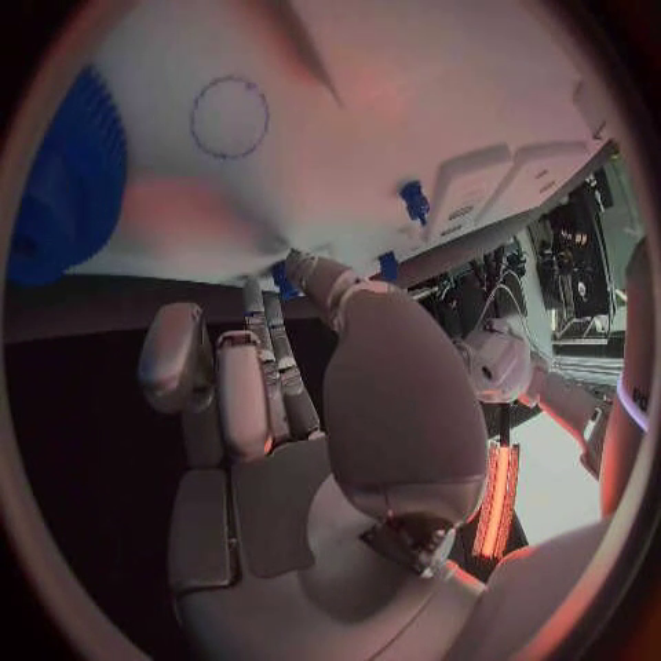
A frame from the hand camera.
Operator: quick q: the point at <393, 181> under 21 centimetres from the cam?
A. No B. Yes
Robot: B
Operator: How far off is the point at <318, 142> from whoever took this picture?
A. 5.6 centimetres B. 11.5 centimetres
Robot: A
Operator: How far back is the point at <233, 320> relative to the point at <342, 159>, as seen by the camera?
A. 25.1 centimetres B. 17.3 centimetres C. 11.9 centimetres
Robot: B
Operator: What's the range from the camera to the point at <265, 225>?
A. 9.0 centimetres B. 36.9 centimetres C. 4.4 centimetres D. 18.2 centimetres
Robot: A
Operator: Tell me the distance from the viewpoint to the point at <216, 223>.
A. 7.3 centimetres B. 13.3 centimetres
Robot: A
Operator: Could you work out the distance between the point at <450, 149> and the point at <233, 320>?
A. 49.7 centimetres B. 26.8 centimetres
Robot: B
